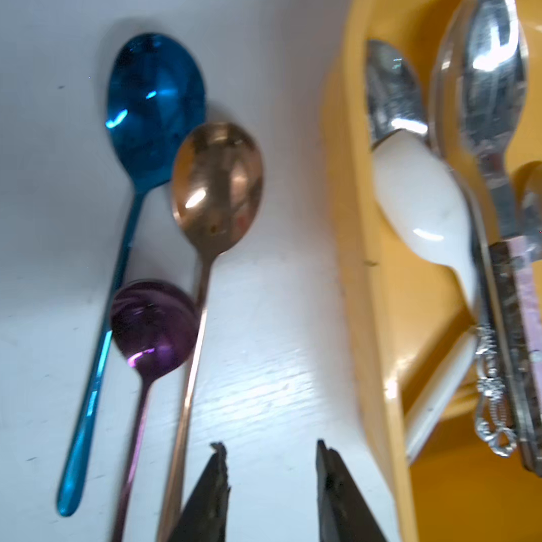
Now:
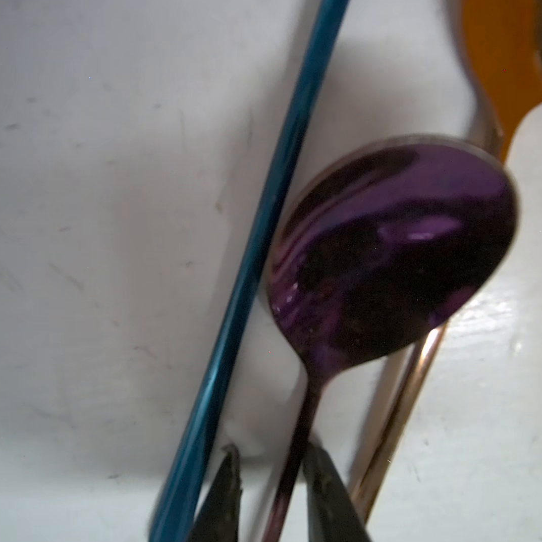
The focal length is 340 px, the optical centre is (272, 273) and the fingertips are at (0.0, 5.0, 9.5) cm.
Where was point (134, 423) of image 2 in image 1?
[46, 421]
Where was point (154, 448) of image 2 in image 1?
[57, 436]
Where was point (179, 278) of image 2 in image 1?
[71, 336]
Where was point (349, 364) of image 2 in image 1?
[162, 373]
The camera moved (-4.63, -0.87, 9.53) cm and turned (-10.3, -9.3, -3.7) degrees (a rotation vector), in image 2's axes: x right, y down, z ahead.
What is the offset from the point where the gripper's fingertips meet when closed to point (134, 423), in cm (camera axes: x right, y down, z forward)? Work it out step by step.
Match in image 1: (46, 421)
Lens distortion: small, but non-square pixels can throw off triangulation
Depth by eye ≈ 8.9 cm
Right of the camera ≈ -3.6 cm
Down from the camera ≈ 3.7 cm
From the fingertips = (right, down, depth) − fingertips = (-3.6, 3.7, 8.9) − (0.0, 5.0, 9.5) = (-3.6, -1.3, -0.6) cm
Between the fingers? maybe
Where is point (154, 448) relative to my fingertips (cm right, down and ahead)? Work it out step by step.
Match in image 1: (57, 436)
Lens distortion: small
With the camera's turn undone = (57, 436) rotated by (10.3, 9.3, 3.7) degrees = (131, 346)
Parallax in y = 346 − 448 = -102 px
Pixels from centre = 346 − 273 = 73 px
Depth = (focal length × move down − pixels from centre × move ahead) ÷ parallax = (340 × (-0.87) − 73 × 9.53) ÷ (-102) = (-295.8 − 695.69) ÷ (-102) = -991.49 ÷ (-102) = 9.7 cm
Right of the camera ≈ -3.4 cm
Down from the camera ≈ 4.7 cm
From the fingertips = (right, down, depth) − fingertips = (-3.4, 4.7, 9.7) − (0.0, 5.0, 9.5) = (-3.4, -0.3, 0.2) cm
Between the fingers? maybe
